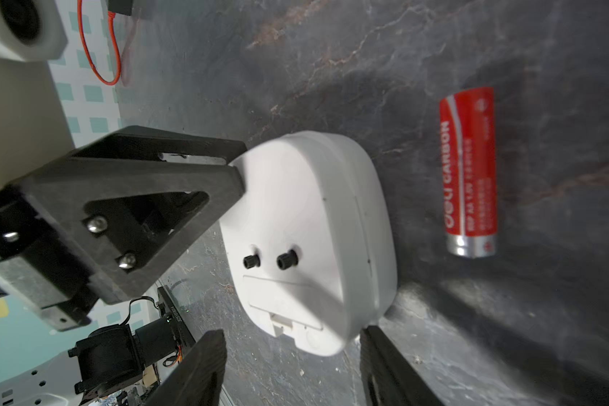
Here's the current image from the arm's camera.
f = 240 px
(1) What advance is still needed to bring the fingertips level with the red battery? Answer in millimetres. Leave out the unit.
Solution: 8
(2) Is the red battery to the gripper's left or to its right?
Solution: right
